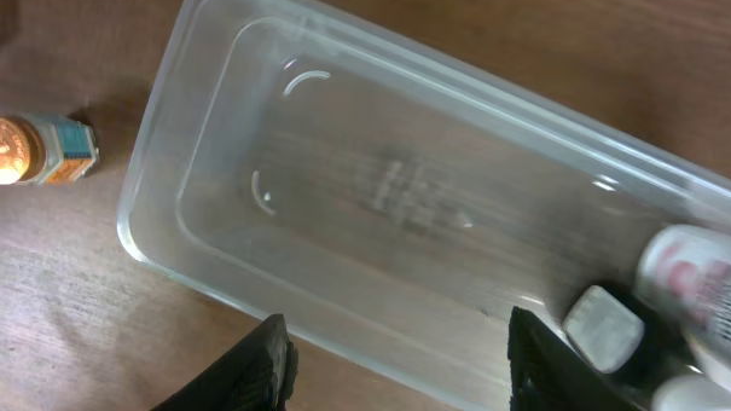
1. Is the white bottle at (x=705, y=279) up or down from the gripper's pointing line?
down
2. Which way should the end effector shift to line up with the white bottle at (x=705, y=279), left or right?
right
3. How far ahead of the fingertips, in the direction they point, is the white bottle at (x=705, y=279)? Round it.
~8 cm
